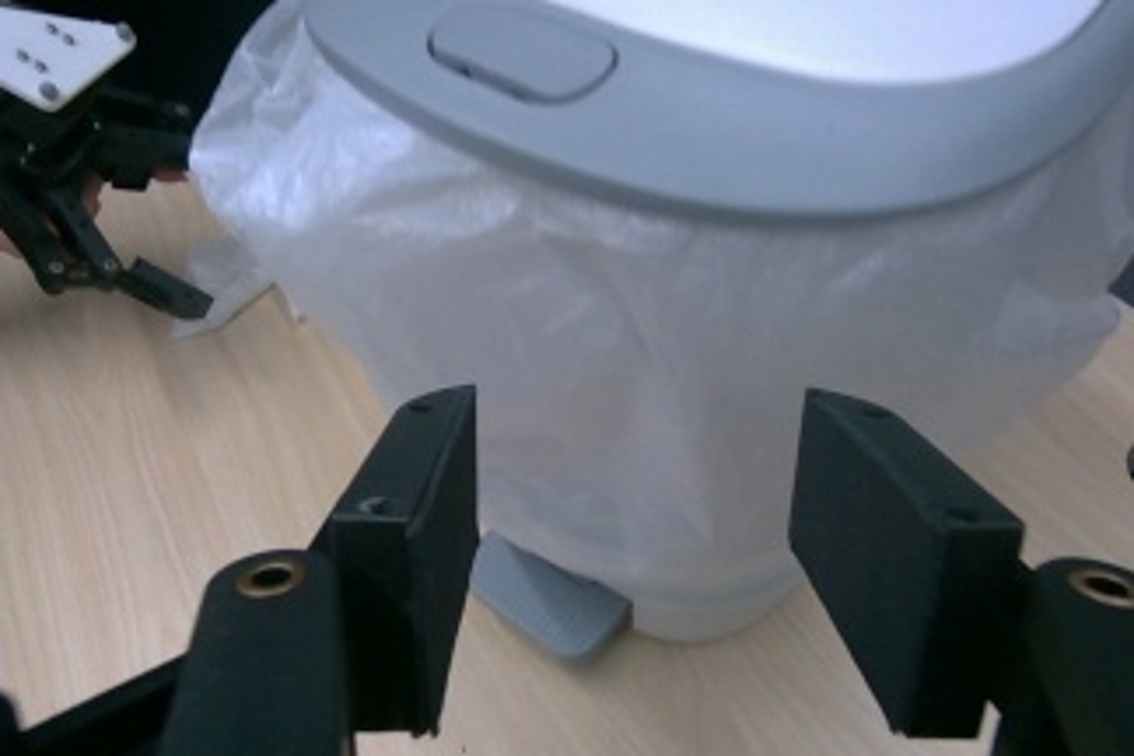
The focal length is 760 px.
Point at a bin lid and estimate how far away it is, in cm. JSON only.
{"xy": [778, 96], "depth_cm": 13.3}
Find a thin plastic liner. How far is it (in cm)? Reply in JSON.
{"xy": [642, 330], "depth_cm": 15.6}
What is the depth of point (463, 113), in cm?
14.2
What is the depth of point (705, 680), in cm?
31.5
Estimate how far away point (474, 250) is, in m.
0.152
